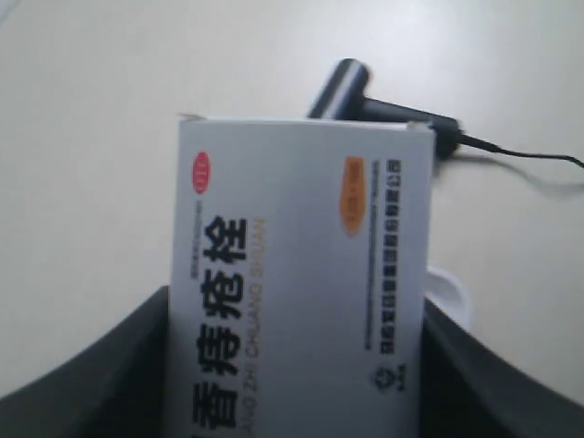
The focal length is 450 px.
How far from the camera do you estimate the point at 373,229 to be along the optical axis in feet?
0.300

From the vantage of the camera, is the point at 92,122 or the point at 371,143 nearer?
the point at 371,143

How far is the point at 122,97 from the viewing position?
0.441 m

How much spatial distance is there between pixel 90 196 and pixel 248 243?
0.348 m

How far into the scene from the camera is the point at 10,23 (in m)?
0.465

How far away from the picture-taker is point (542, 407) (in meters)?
0.069

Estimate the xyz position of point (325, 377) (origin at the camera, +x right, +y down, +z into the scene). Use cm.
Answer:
(0.7, 3.1, 9.2)

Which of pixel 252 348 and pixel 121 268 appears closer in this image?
pixel 252 348

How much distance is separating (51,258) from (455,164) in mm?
369

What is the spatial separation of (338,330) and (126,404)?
0.132 ft

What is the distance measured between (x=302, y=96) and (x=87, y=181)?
0.221 meters

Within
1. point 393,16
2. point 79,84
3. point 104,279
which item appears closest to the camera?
point 104,279

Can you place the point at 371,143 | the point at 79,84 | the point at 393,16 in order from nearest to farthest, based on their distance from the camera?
the point at 371,143
the point at 79,84
the point at 393,16

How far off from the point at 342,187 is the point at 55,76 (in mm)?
448

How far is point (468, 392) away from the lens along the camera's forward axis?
0.075 metres

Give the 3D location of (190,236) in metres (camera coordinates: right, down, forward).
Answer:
(-0.021, 0.004, 0.094)

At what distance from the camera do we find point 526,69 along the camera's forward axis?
1.639 feet

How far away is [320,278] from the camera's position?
3.58 inches

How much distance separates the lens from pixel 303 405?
0.092 meters

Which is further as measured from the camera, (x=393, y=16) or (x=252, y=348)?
(x=393, y=16)

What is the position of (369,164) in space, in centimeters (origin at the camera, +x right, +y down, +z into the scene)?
(1.5, -1.1, 9.1)

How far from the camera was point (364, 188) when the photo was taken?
91 mm

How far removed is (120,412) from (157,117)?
1.297 ft
